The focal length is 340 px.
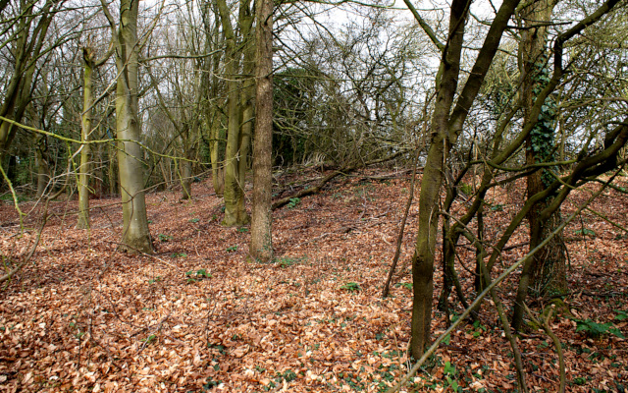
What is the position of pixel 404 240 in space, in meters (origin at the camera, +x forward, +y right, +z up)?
(7.07, 1.87, -0.90)

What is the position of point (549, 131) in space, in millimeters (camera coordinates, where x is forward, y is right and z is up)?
(4340, 2982, 824)

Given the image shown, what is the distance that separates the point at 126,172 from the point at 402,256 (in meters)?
5.20

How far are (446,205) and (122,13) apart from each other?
649 cm

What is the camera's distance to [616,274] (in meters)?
4.44

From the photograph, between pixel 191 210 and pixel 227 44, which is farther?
pixel 191 210

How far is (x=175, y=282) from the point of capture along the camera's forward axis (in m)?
5.38

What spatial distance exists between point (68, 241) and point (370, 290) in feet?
23.5

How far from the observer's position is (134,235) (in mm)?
6629

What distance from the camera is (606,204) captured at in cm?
817

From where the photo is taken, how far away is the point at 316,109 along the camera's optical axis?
351 inches

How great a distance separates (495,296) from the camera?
239 cm

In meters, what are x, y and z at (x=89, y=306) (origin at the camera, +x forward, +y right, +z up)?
(4.25, -2.77, -1.35)

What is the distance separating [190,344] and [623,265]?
5668 mm

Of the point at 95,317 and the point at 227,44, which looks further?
the point at 227,44

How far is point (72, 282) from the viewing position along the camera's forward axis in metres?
5.16

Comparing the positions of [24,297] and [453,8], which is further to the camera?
[24,297]

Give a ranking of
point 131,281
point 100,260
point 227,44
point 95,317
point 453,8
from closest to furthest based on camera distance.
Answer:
point 453,8, point 95,317, point 131,281, point 100,260, point 227,44

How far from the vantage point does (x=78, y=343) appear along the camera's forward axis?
11.6 feet

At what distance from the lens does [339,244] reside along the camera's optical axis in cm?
754

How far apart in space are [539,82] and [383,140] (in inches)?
270

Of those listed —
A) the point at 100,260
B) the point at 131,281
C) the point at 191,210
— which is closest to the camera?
the point at 131,281

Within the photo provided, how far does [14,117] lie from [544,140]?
13.8 meters
